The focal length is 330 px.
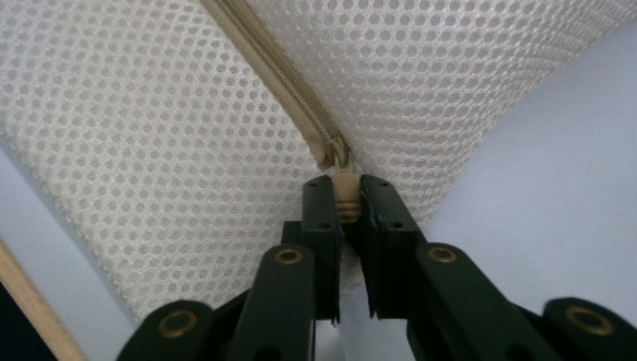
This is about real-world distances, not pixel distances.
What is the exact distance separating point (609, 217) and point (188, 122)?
21.5cm

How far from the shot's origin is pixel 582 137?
7.07 inches

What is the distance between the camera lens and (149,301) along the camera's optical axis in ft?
0.390

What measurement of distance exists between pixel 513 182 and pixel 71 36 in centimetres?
20.5

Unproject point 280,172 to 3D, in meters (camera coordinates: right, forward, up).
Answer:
(-0.013, 0.113, 0.003)

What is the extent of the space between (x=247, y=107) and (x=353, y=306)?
0.087 metres

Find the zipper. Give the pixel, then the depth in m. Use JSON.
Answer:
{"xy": [274, 71], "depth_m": 0.112}

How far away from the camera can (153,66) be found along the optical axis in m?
0.115

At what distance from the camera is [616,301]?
0.165 m

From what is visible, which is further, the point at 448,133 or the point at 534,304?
the point at 534,304

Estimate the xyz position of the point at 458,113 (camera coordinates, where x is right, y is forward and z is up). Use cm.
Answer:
(5.1, 11.8, 2.5)

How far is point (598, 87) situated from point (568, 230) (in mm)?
91

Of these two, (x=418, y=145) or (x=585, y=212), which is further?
(x=585, y=212)

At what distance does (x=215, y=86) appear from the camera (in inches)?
4.27

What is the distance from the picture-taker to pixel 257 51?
0.113m

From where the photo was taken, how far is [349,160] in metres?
0.112

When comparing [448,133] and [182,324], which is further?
[448,133]

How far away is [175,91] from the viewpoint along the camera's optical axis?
0.115 m
